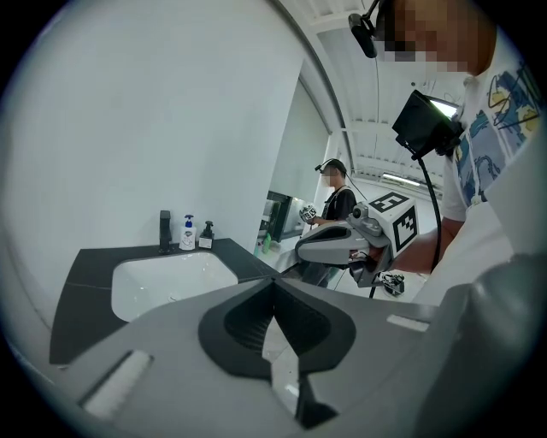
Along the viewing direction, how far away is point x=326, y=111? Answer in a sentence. The camera is separated from point x=326, y=111 by 165.2 centimeters.
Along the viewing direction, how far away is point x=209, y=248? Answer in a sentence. The camera is separated from point x=209, y=248 by 62.8 centimeters.
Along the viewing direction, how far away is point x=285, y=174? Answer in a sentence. The camera is separated from point x=285, y=174 by 148.2 centimeters.
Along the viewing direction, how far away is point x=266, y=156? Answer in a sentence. The camera is separated from point x=266, y=156 by 87.8 centimeters.
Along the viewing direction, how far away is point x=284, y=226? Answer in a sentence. The camera is separated from point x=284, y=226 by 186.0 centimeters.
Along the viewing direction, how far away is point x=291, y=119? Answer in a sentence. The camera is separated from point x=291, y=119 by 125.5 centimeters.
